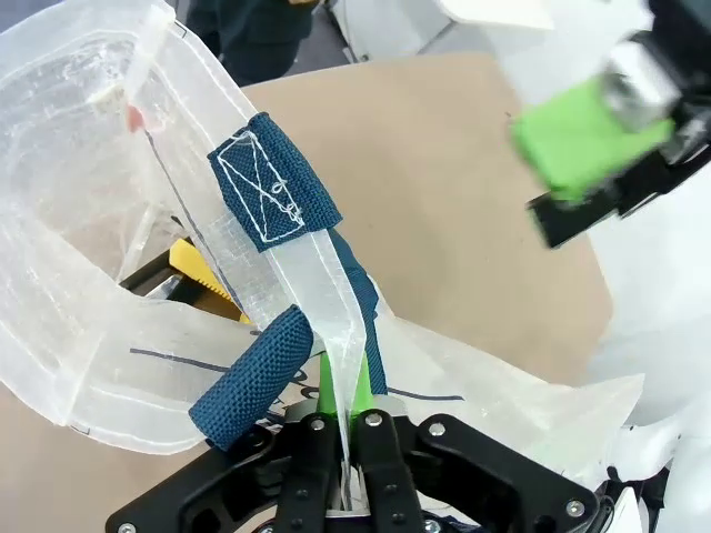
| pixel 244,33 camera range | 82.8 centimetres |
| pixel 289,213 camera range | 11.0 centimetres |
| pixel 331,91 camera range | 46.9 centimetres |
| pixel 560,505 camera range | 6.8 centimetres |
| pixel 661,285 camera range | 81.0 centimetres |
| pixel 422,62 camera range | 56.8 centimetres |
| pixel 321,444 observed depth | 9.5 centimetres |
